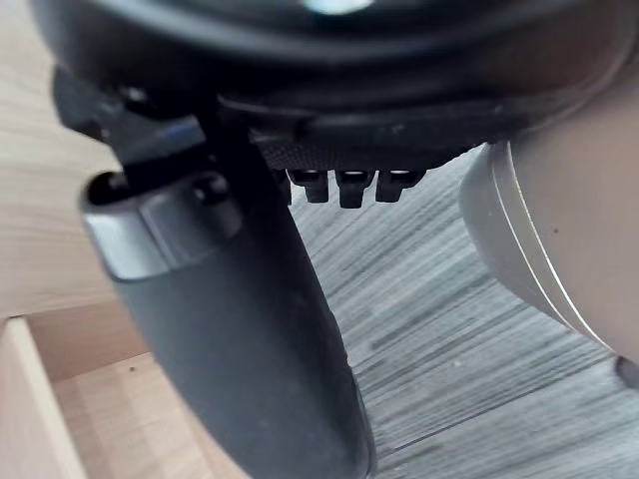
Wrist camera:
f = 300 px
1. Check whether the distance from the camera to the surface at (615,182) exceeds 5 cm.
yes
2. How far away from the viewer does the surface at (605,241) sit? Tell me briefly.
About 7.9 cm.
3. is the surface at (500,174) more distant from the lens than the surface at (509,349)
no
